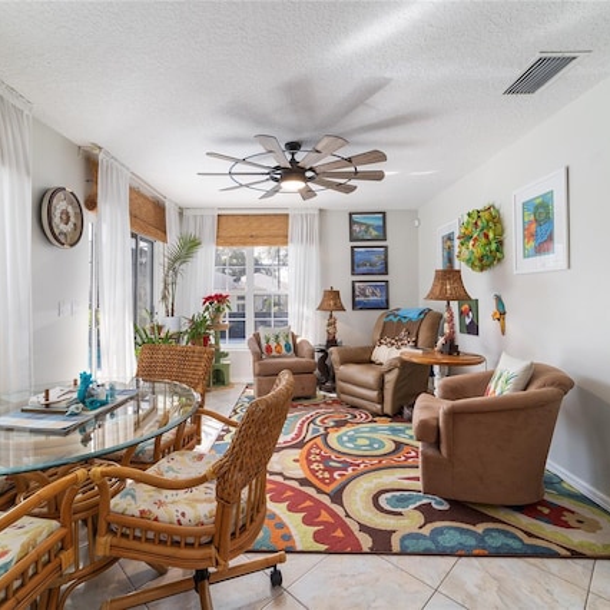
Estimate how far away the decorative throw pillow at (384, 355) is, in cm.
452.0
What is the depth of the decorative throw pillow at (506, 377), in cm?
246.5
